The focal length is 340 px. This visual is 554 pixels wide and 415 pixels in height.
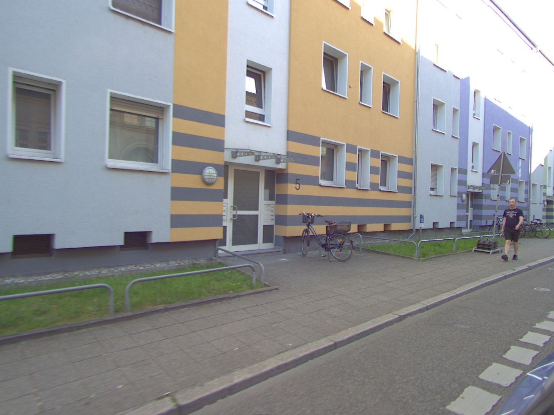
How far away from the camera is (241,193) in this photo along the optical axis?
878cm

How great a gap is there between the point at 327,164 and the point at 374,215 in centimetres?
273

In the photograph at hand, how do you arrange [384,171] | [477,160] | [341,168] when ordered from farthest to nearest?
[477,160] > [384,171] > [341,168]

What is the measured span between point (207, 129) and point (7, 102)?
3591 millimetres

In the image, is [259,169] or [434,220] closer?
[259,169]

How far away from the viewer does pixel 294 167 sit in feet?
31.1

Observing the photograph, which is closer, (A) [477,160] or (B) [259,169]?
(B) [259,169]

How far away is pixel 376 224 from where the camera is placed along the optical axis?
1238 cm

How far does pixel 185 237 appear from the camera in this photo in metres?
7.23

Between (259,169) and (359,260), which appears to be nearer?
(359,260)

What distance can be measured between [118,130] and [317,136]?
5.51m

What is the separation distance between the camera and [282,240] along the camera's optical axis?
9471mm

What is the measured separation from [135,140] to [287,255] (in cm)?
460

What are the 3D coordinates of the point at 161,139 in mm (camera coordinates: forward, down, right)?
(7165, -1397, -2451)

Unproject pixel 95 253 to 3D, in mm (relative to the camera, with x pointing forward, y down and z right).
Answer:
(6152, 815, -3319)

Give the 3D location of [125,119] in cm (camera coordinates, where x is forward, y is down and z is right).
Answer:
(676, -170, -304)

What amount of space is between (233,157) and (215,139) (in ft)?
2.19

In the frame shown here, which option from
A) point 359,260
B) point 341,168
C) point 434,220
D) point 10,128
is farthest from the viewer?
point 434,220

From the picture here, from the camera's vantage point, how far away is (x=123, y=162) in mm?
6646

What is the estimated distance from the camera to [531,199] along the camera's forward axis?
79.1ft

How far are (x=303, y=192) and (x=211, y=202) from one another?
308 cm

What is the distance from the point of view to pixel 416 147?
46.8 ft

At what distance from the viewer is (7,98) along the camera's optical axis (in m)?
5.07
